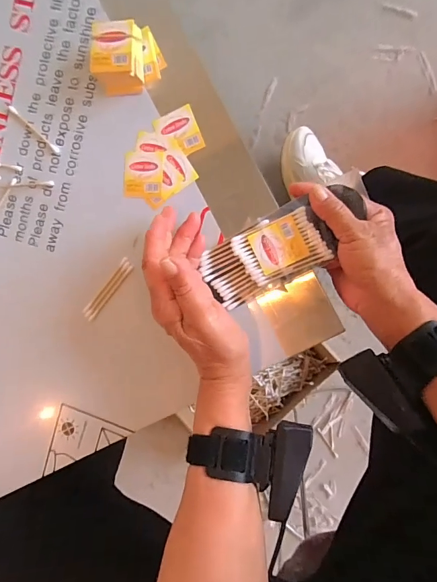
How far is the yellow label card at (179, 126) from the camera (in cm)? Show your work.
Edges: (170, 112), (191, 154)
True size ≈ 4.5 cm
Apparent size = √((191 - 170)² + (154 - 112)²) = 47 px
Focal length ≈ 380 px
Distance = focal length × true size / apparent size = 380 × 4.5 / 47 = 36.4 cm
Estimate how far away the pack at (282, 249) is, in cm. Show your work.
Edges: (201, 275), (366, 193)
True size ≈ 16.6 cm
Apparent size = √((366 - 201)² + (275 - 193)²) = 184 px
Distance = focal length × true size / apparent size = 380 × 16.6 / 184 = 34.3 cm
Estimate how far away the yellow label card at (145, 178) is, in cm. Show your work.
Edges: (143, 152), (143, 199)
True size ≈ 4.5 cm
Apparent size = 199 - 152 = 47 px
Distance = focal length × true size / apparent size = 380 × 4.5 / 47 = 36.4 cm
